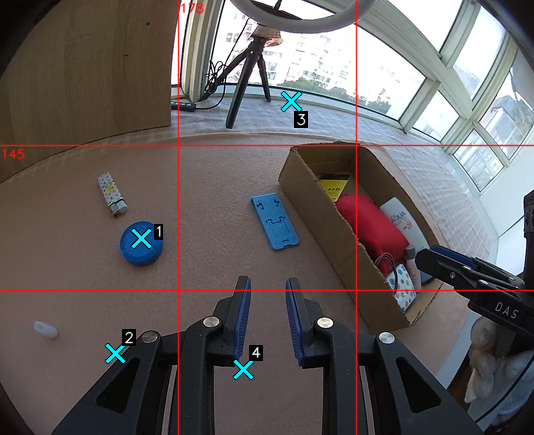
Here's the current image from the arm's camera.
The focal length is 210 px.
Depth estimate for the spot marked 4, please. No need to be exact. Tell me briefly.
Approximately 6 inches.
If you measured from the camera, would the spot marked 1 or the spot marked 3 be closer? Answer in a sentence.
That's the spot marked 1.
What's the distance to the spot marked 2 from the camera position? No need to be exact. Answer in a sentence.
It's roughly 5 inches from the lens.
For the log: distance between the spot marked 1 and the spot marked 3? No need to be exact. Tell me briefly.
~21 inches
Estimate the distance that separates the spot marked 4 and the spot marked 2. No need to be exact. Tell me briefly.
Just about 5 inches.
